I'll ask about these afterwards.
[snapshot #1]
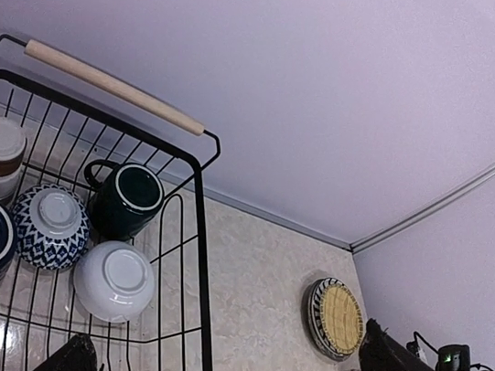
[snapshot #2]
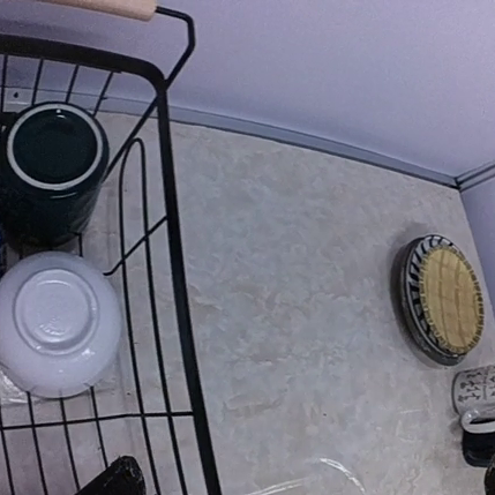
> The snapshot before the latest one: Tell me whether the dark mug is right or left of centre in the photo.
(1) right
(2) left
2
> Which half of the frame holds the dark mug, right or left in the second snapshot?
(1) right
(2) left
2
